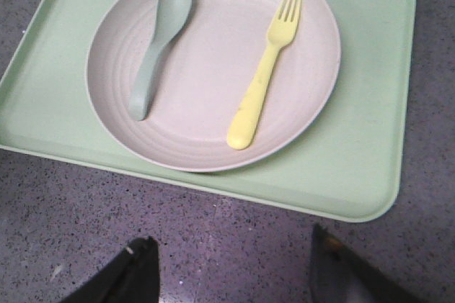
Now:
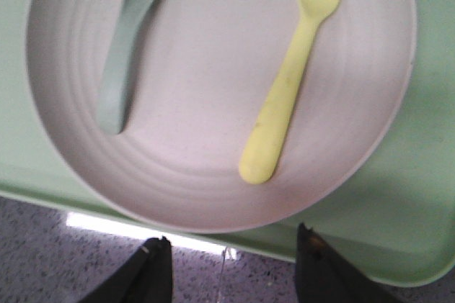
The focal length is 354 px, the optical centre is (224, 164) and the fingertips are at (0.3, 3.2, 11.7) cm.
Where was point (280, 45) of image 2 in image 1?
[254, 63]
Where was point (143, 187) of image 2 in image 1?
[158, 152]
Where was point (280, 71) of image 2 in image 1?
[254, 76]
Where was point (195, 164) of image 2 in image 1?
[195, 139]
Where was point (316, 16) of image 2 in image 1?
[277, 43]
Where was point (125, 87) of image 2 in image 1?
[149, 90]
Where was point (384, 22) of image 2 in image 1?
[323, 45]
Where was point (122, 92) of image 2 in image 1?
[146, 93]
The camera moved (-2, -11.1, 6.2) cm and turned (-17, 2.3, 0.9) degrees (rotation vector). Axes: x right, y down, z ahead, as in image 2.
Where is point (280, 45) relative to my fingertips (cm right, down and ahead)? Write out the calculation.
Same point in image 1: (254, 63)
Lens distortion: small
Corrected for the turn = (254, 63) rotated by (17, -2.3, -0.9) degrees = (240, -65)
Shift in y = -65 − 45 = -110 px
Pixels from centre = -65 − 164 = -229 px
Depth = (focal length × move down − pixels from centre × move ahead) / shift = (354 × (-11.1) − (-229) × 6.2) / (-110) = (-3929.4 − (-1419.8)) / (-110) = -2509.6 / (-110) = 22.8 cm
Right of the camera = (x − centre x) × depth / focal length = (280 − 224) × 22.8 / 354 = 3.6 cm
Down from the camera = (y − centre y) × depth / focal length = (45 − 164) × 22.8 / 354 = -7.7 cm
From the fingertips = (right, down, depth) − fingertips = (3.6, -7.7, 22.8) − (0.3, 3.2, 11.7) = (3.3, -10.9, 11.1) cm
If I closed now, would that point be between the fingertips? no
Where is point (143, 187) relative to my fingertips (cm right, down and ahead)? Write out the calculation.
Same point in image 1: (158, 152)
Lens distortion: small
Corrected for the turn = (158, 152) rotated by (17, -2.3, -0.9) degrees = (138, 43)
Shift in y = 43 − 187 = -144 px
Pixels from centre = 43 − 164 = -121 px
Depth = (focal length × move down − pixels from centre × move ahead) / shift = (354 × (-11.1) − (-121) × 6.2) / (-144) = (-3929.4 − (-750.2)) / (-144) = -3179.2 / (-144) = 22.1 cm
Right of the camera = (x − centre x) × depth / focal length = (143 − 224) × 22.1 / 354 = -5.1 cm
Down from the camera = (y − centre y) × depth / focal length = (187 − 164) × 22.1 / 354 = 1.4 cm
From the fingertips = (right, down, depth) − fingertips = (-5.1, 1.4, 22.1) − (0.3, 3.2, 11.7) = (-5.4, -1.8, 10.4) cm
If I closed now, would that point be between the fingertips? no
